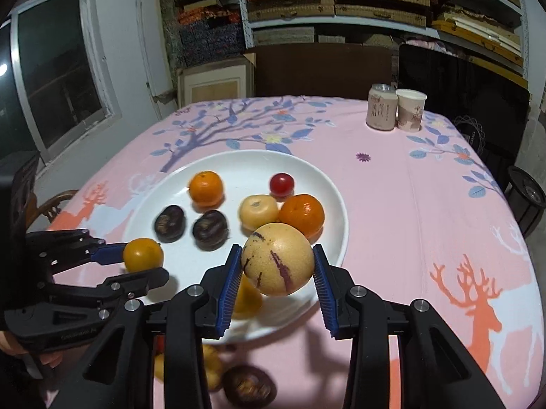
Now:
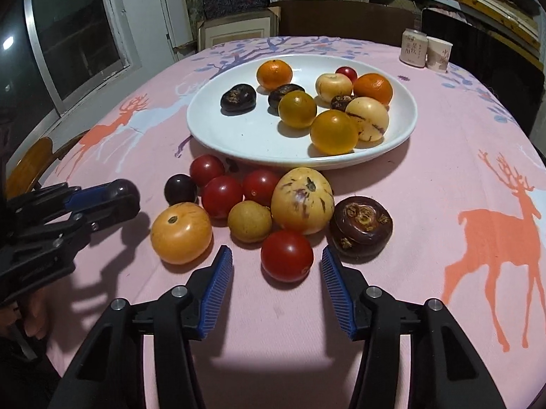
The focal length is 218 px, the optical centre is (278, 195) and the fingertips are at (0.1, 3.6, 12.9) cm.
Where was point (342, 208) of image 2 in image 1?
[230, 377]
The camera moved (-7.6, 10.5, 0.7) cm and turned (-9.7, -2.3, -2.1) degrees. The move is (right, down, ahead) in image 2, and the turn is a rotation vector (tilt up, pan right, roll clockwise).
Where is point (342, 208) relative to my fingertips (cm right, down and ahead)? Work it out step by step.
Same point in image 1: (230, 377)
Lens distortion: too large to triangulate
Estimated depth ~ 13.2 cm
Right of the camera = (x - centre x) * depth / focal length = (342 - 278) * 13.2 / 218 = 3.9 cm
Down from the camera = (y - centre y) * depth / focal length = (208 - 195) * 13.2 / 218 = 0.8 cm
Offset = (right, down, depth) - fingertips = (3.9, 0.8, 13.2) - (0.1, 3.6, 12.9) = (3.8, -2.8, 0.3) cm
Would the fingertips close on that exact spot? no
